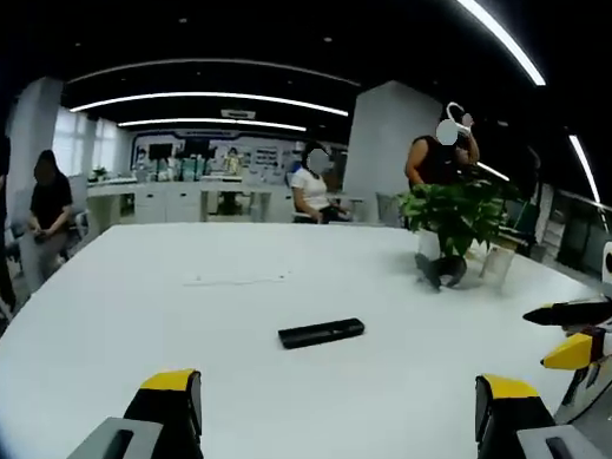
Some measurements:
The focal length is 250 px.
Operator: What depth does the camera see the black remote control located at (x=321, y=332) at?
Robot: 15.0 in, roughly.
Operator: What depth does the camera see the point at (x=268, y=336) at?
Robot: 14.6 in, roughly.
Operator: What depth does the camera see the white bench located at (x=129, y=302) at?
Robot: 15.4 in, roughly.
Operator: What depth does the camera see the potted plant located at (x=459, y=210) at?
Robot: 24.3 in, roughly.
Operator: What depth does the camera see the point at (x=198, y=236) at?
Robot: 33.0 in, roughly.
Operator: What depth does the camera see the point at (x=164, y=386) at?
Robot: 3.0 in, roughly.
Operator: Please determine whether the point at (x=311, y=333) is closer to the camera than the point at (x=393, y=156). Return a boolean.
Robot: true
